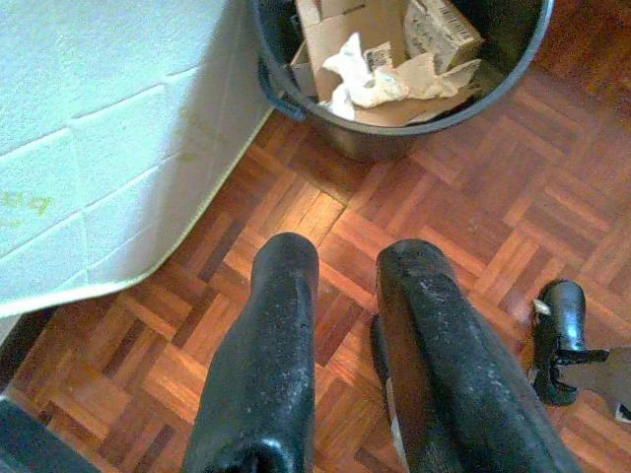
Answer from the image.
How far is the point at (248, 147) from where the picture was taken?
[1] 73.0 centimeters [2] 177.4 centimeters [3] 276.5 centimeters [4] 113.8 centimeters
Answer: [1] 73.0 centimeters
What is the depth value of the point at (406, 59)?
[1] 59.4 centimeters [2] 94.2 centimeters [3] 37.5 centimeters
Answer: [1] 59.4 centimeters
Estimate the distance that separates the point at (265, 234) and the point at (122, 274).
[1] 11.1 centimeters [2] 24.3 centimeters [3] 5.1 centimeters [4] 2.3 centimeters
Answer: [2] 24.3 centimeters
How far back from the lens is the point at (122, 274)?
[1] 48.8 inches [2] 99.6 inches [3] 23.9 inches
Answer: [3] 23.9 inches
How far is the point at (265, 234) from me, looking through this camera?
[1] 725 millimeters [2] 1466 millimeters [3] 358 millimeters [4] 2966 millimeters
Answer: [1] 725 millimeters
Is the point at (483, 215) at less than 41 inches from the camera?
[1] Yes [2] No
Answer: [1] Yes
